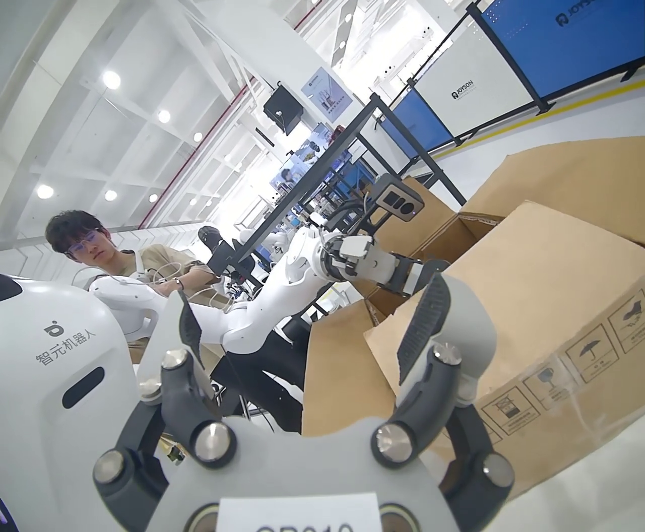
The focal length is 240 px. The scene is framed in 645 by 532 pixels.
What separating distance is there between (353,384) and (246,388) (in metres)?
0.943

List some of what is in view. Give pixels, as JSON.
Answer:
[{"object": "box", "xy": [549, 281]}]

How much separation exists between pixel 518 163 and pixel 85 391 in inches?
26.75

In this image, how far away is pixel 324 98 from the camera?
132.59 inches

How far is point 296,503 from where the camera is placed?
0.050m

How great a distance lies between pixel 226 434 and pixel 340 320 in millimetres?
382

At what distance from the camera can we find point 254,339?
0.551 meters

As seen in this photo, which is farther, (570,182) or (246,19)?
(246,19)

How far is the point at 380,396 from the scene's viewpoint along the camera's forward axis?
0.842 ft

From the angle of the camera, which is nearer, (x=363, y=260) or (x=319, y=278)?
(x=363, y=260)

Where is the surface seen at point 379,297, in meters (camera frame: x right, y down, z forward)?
(0.121, 0.053, 0.465)

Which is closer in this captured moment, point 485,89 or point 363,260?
point 363,260

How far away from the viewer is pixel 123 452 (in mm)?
63

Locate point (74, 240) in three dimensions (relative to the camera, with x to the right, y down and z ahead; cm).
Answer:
(-100.1, -13.6, 97.0)

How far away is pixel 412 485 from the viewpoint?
0.052 metres

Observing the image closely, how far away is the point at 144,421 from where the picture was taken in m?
0.072

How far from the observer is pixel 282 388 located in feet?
3.907
